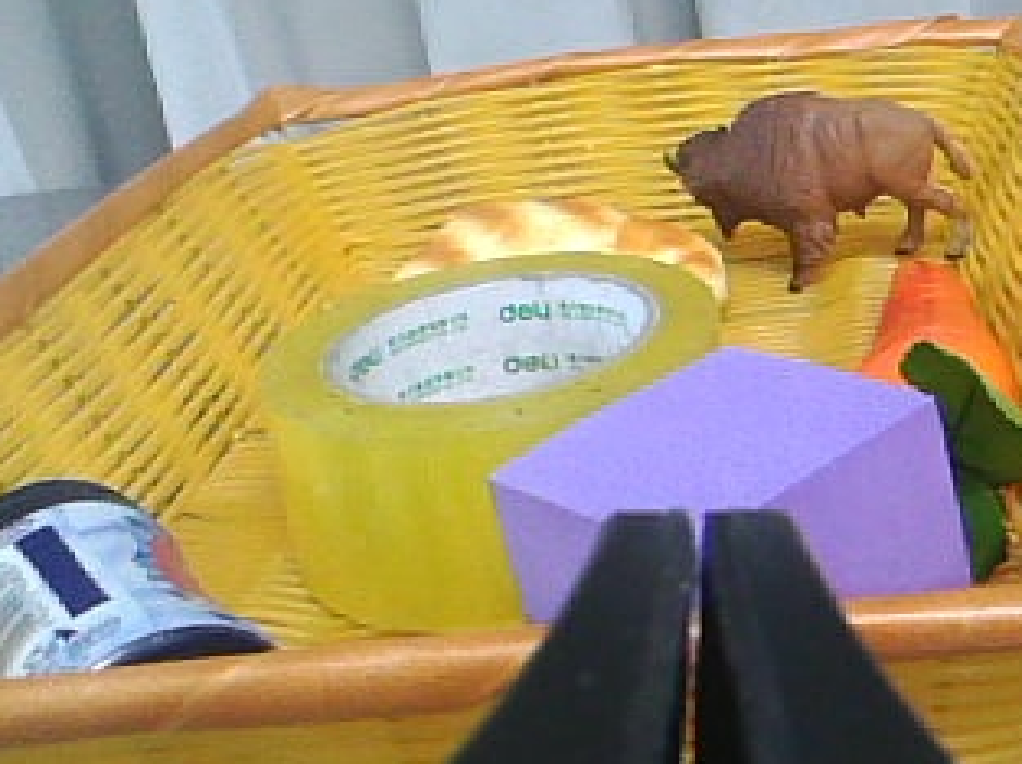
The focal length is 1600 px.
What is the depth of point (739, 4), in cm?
73.5
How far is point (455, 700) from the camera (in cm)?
21.1
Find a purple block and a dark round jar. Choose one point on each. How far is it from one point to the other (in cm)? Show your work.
Purple block: at (726, 475), depth ≈ 26.1 cm
Dark round jar: at (76, 586), depth ≈ 27.2 cm
Gap in the image plane ≈ 11.1 cm
Depth gap = 27.2 − 26.1 = 1.1 cm
Straight-line distance = √(gap in the image plane² + depth gap²) = √(11.1² + 1.1²) = 11.2 cm
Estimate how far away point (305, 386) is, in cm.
36.8
